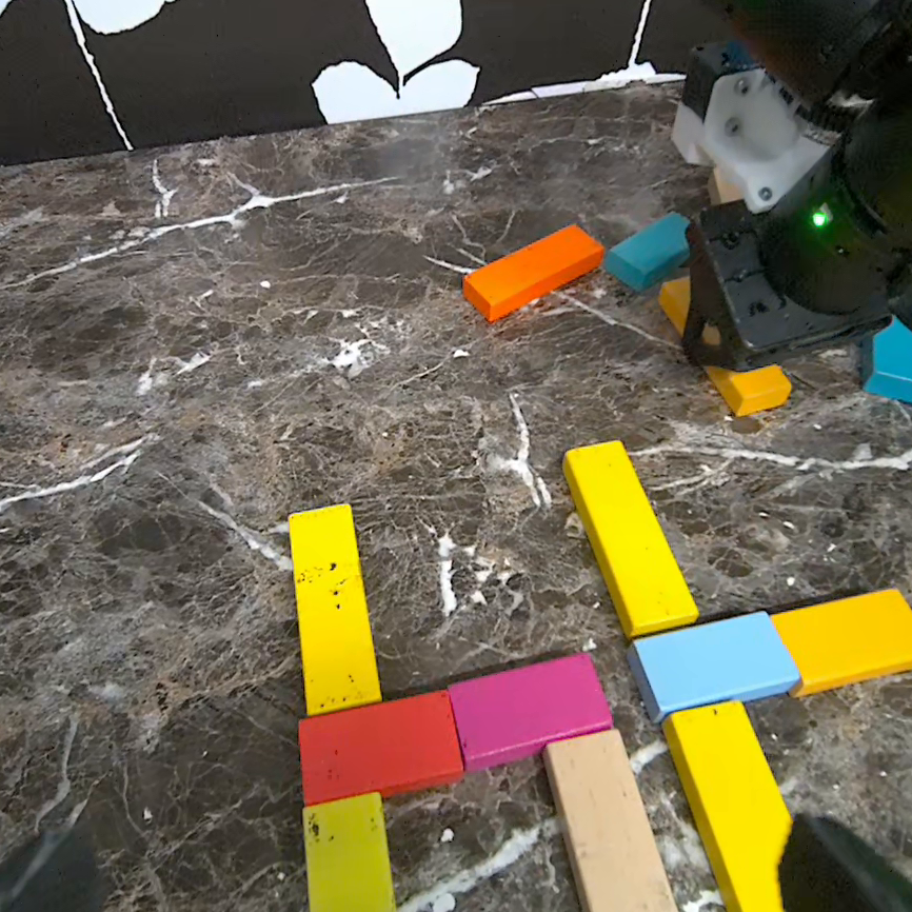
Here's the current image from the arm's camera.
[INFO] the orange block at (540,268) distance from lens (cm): 43
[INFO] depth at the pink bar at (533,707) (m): 0.28
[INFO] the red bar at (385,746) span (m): 0.06
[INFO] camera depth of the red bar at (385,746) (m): 0.27
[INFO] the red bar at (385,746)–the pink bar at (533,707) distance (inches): 2
